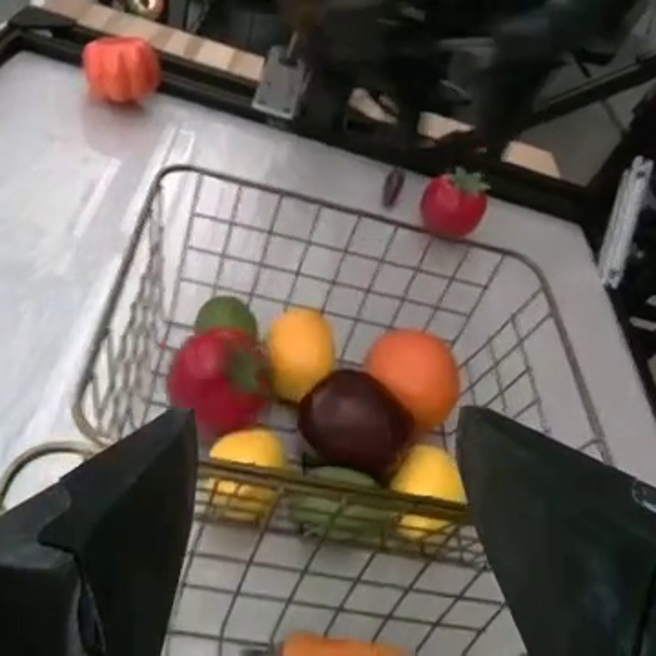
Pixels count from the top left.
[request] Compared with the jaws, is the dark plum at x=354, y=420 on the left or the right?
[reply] right
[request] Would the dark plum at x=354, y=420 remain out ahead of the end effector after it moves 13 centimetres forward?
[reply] yes
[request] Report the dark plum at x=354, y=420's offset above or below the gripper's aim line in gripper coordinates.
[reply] 12.6 centimetres down
